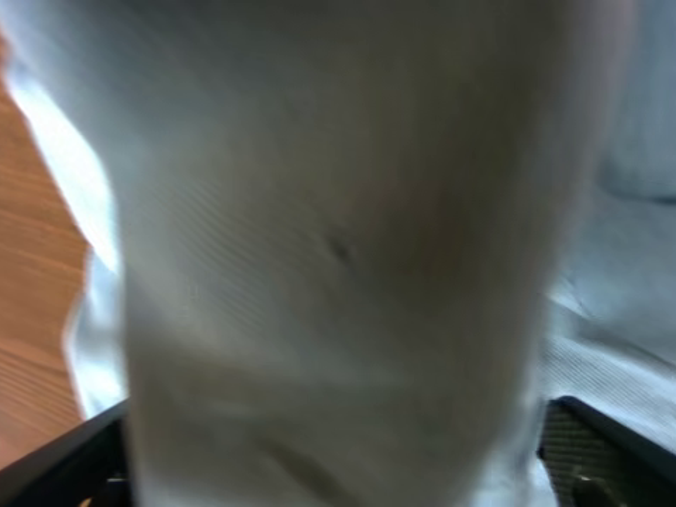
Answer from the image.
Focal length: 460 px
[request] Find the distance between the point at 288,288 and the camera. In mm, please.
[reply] 131mm
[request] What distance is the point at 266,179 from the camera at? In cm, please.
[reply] 12.6cm
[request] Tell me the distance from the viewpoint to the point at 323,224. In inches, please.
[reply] 4.9in
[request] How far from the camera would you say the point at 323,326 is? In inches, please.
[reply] 5.2in
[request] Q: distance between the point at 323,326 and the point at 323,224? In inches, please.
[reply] 1.2in
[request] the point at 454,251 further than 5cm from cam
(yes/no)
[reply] Yes
